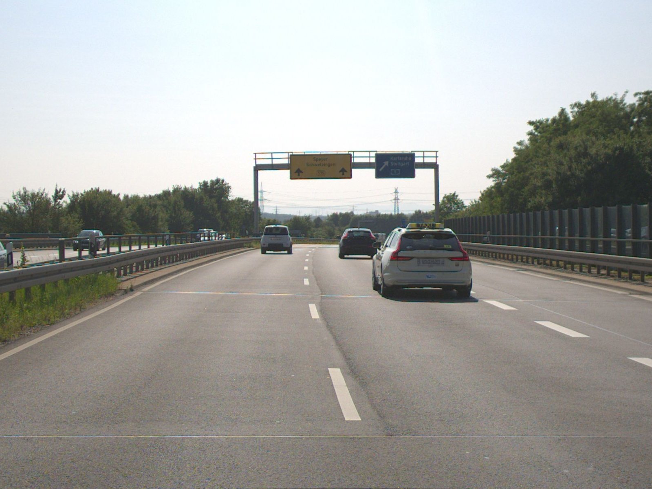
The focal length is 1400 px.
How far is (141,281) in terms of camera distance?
32.8m

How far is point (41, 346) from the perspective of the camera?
16989 mm

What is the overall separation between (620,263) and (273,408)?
27.9 metres

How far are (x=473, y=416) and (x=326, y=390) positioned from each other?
6.84 feet

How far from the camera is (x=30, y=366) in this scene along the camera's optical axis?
579 inches

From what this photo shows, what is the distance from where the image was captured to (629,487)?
324 inches

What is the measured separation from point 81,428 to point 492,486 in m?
3.49

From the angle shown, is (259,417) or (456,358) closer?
(259,417)

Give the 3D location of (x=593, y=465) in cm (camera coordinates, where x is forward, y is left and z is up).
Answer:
(900, -173, -141)

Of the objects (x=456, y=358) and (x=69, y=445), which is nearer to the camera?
(x=69, y=445)

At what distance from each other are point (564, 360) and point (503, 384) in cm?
272

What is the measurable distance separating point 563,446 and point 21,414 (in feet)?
14.0

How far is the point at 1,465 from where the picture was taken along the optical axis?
8.80 meters

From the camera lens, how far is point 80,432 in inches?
400

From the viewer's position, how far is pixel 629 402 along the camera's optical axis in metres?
12.3

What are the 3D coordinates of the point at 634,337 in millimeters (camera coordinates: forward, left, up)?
(19666, -4351, -1302)

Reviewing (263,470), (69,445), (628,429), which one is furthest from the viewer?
(628,429)

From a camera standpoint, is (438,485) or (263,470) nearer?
(438,485)

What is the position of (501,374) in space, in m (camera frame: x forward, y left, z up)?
(14.56, -1.84, -1.35)

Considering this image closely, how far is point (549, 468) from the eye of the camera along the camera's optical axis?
8799 millimetres

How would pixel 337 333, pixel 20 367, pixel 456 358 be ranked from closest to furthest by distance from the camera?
pixel 20 367 → pixel 456 358 → pixel 337 333

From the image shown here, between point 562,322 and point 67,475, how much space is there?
14836 mm

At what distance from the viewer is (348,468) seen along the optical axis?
873 centimetres
